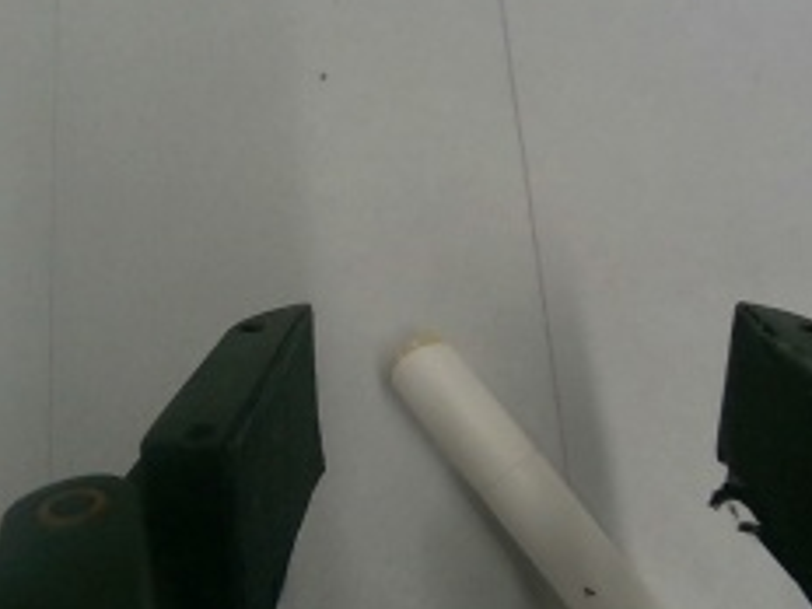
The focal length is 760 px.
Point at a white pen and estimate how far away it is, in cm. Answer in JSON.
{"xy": [537, 505], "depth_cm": 12.8}
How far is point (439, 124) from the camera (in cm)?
15.4
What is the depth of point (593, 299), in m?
0.149
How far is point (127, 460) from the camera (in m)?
0.135
